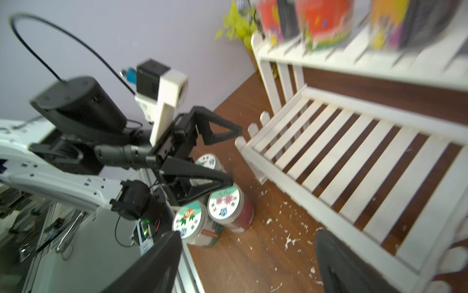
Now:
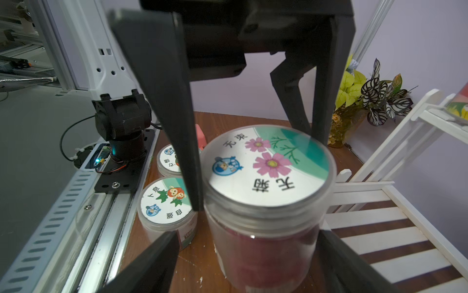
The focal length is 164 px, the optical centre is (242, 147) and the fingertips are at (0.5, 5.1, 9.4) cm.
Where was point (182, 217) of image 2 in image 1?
[199, 222]
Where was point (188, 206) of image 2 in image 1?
[199, 214]
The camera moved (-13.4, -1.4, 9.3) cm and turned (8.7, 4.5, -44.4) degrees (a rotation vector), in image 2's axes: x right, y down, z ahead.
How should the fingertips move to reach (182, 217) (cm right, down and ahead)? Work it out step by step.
In image 1: (199, 222)
Lens distortion: small, but non-square pixels can throw off triangulation
Depth by eye ≈ 24.6 cm
Right of the camera ≈ -9.0 cm
Down from the camera ≈ 9.8 cm
Offset = (right, down, depth) - fingertips = (-9.0, 9.8, 24.6) - (0.5, 5.1, 9.4) = (-9.5, 4.7, 15.2) cm
Would the fingertips close on that exact spot? no
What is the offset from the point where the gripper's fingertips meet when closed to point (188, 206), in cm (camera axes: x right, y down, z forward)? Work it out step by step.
In image 1: (199, 214)
Lens distortion: small, but non-square pixels can throw off triangulation
Depth by eye ≈ 26.0 cm
Right of the camera ≈ -8.5 cm
Down from the camera ≈ 8.8 cm
Offset = (right, down, depth) - fingertips = (-8.5, 8.8, 26.0) - (0.5, 5.1, 9.4) = (-9.0, 3.7, 16.6) cm
Would the fingertips close on that exact spot? no
